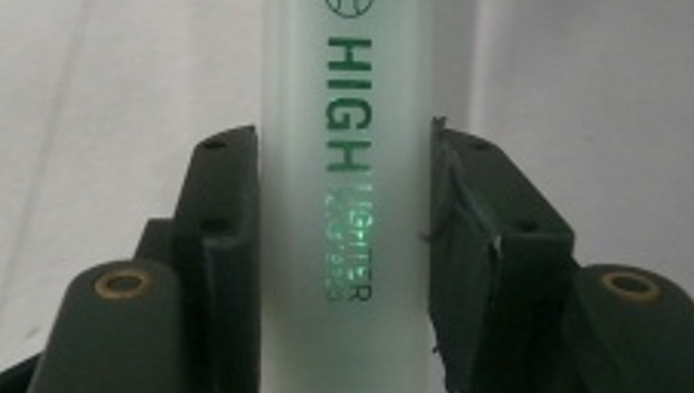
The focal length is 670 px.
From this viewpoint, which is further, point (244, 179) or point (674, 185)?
point (674, 185)

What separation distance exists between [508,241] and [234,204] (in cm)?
3.2

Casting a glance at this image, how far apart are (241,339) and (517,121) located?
8.1 cm

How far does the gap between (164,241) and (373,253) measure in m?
0.027

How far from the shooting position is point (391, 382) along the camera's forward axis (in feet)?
0.288

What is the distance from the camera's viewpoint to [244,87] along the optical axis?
141 millimetres

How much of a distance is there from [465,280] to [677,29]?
0.284ft

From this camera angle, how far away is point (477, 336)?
80 mm

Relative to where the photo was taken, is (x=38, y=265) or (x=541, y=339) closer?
(x=541, y=339)

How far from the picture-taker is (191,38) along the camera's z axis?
0.145 m

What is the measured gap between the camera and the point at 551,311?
7.8 centimetres

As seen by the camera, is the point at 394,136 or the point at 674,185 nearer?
the point at 394,136

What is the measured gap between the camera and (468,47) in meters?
0.141

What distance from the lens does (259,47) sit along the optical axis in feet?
0.468

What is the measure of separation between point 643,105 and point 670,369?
0.085 metres

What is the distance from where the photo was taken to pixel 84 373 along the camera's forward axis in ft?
0.191

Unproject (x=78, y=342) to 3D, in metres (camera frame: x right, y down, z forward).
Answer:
(-0.026, 0.014, 0.062)

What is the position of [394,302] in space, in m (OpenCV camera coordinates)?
(0.006, 0.014, 0.088)

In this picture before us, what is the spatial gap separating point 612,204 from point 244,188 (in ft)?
0.255

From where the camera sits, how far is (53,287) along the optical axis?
13.1cm

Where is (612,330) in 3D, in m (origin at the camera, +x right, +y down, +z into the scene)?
(0.026, 0.014, 0.068)
